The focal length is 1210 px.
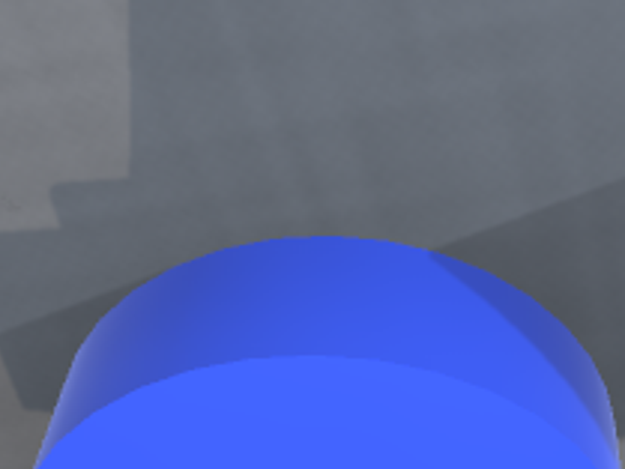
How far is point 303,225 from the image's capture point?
13.0 cm

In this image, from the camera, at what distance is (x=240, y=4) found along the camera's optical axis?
0.12 meters

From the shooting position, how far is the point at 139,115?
0.12 m

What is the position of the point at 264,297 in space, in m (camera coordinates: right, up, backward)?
(-0.005, -0.006, -0.123)

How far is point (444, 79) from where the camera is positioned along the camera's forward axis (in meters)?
0.12

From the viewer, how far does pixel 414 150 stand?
4.84 inches

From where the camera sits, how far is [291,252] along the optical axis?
0.422 feet

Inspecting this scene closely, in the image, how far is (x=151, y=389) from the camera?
119mm

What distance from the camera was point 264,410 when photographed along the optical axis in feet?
0.39

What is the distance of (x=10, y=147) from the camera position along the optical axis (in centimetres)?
12.8
